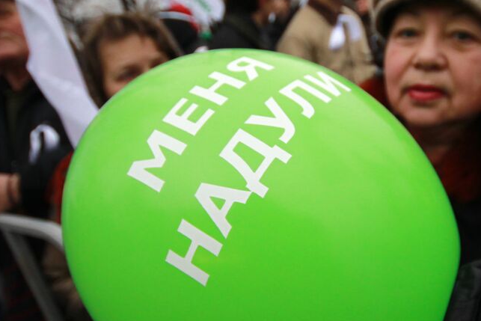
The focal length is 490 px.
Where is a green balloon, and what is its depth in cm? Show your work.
Position in the image: (256, 229)
Edge pixels: (72, 169), (449, 295)
Apparent size = √((449 - 72)² + (295 - 169)²) = 397 px
Actual size ≈ 28.0 cm
Distance = focal length · actual size / apparent size = 490 · 28.0 / 397 = 34.6 cm
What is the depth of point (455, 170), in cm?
57.1
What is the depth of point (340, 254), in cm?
33.1
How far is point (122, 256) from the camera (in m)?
0.348
